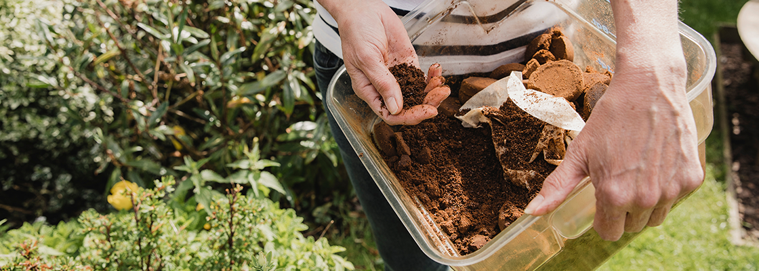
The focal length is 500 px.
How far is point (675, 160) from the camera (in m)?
0.385
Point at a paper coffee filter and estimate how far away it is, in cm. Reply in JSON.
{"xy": [523, 101], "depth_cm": 50.7}
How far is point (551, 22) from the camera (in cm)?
60.4
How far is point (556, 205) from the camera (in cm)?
41.9
